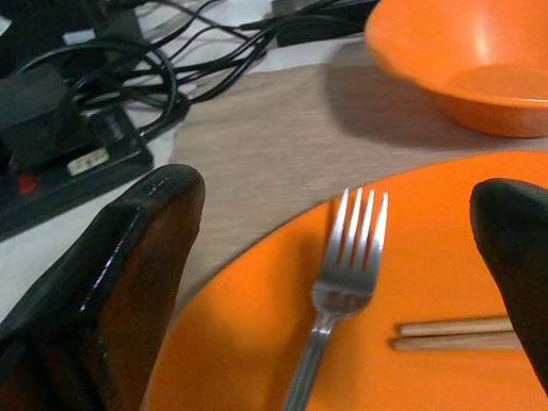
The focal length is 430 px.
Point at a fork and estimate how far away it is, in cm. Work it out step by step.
Position in the image: (332, 283)
Edge pixels: (312, 295), (362, 308)
Size in the image = sqrt((362 - 312)^2 + (308 - 295)^2) = 52 px
Physical size: about 2.1 cm
Distance = focal length * physical size / size in the image = 430 * 2.1 / 52 = 17.4 cm
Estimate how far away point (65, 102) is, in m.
0.253
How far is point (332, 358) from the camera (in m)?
0.163
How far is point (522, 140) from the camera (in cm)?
25.5
